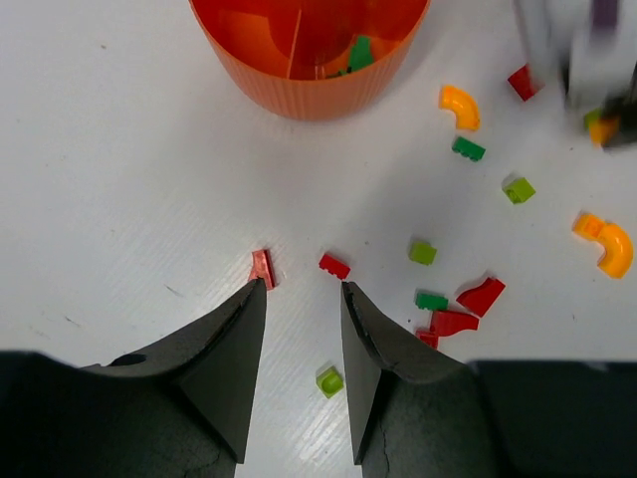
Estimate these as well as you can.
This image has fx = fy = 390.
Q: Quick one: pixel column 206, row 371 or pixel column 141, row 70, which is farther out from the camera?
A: pixel column 141, row 70
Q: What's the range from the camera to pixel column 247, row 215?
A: 31.6cm
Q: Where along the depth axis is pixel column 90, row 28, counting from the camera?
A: 31.8cm
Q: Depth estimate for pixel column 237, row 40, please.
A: 28.8cm
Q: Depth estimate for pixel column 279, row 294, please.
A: 31.5cm
